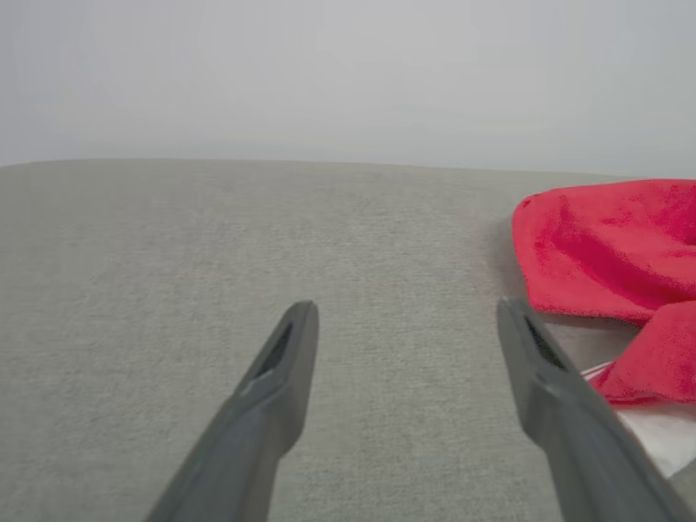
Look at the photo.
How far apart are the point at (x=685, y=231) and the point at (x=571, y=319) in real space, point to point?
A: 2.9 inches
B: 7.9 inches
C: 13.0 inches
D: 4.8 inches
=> D
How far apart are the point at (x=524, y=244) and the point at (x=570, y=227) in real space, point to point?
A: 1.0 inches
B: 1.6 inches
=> B
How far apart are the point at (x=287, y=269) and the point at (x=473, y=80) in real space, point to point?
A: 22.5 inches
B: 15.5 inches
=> B
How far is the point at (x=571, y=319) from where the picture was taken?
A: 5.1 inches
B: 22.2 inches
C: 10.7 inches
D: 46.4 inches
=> C
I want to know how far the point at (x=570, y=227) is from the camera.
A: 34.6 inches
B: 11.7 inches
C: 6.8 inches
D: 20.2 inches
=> B
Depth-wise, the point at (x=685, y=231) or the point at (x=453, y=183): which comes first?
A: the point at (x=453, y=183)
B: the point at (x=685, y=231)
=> B
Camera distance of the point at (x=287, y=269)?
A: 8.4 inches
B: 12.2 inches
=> B
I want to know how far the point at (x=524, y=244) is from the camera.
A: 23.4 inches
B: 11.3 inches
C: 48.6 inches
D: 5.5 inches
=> B
